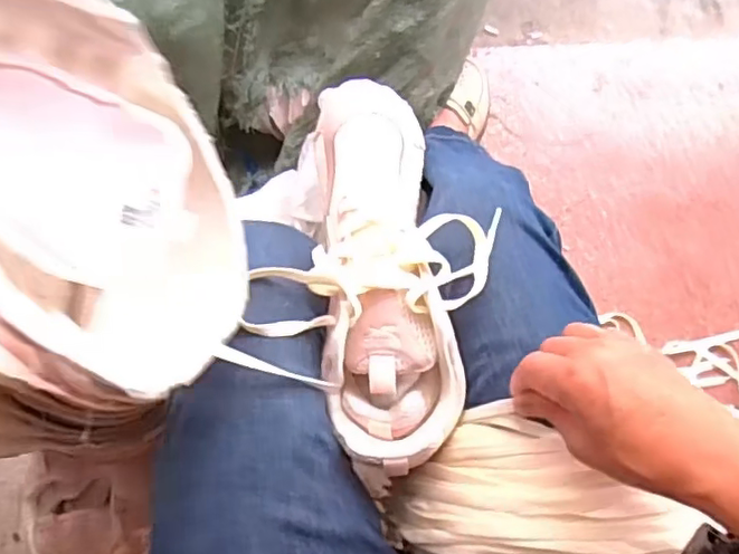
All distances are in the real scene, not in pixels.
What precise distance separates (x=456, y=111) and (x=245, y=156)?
28.3 centimetres

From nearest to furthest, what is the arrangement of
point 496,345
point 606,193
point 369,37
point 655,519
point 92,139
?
1. point 92,139
2. point 655,519
3. point 496,345
4. point 369,37
5. point 606,193

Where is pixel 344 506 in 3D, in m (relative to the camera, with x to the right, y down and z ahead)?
(-0.015, 0.144, 0.425)

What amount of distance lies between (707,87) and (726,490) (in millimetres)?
794

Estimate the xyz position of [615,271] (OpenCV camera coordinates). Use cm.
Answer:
(32.1, -0.7, 88.1)

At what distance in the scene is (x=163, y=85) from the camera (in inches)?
12.74

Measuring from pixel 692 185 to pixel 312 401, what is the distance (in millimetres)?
708

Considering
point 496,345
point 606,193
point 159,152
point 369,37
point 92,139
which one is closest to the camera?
point 92,139

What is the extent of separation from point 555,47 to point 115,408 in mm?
767

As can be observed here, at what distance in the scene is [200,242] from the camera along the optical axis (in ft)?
1.138

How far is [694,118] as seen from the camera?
3.025ft

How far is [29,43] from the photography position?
26.3cm

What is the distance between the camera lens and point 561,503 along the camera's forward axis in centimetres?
38.3

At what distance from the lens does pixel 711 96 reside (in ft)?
3.053

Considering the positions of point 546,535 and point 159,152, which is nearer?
point 159,152

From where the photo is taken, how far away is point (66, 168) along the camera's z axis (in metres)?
0.281

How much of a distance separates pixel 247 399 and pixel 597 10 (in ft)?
2.697

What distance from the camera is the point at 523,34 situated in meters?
0.958

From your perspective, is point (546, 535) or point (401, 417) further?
point (401, 417)

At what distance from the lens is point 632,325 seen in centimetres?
86.7

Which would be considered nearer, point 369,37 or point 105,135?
point 105,135

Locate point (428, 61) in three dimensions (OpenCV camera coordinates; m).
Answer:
(0.066, -0.239, 0.753)

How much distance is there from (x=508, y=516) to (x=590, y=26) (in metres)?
0.787
